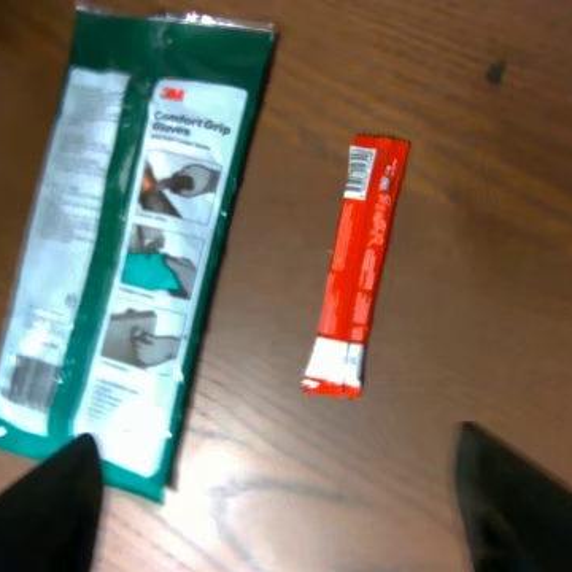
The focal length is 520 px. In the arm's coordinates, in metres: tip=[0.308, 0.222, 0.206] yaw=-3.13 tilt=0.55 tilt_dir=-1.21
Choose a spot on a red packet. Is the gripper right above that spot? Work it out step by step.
Red packet: at (332, 375)
Going straight down, the gripper lands at: (342, 374)
Error right in the image ≈ -0.006 m
Error up in the image ≈ 0.000 m
Image right, in the arm's axes = (cos(yaw), sin(yaw)) = (cos(-3.13), sin(-3.13)) = (-1.000, -0.012)
Image up, in the arm's axes = (-sin(yaw), cos(yaw)) = (0.012, -1.000)
Move = error right · image right + error up · image up = -0.006 · (-1.000, -0.012) + 0.000 · (0.012, -1.000) = (0.006, 0.000) m
New position = tip + move = (0.308, 0.222) + (0.006, 0.000) = (0.314, 0.222) m
Distance to move = √(0.006² + 0.000²) = 0.006 m
Lined up (within 0.02 m)? 0.006 < 0.02, so yes
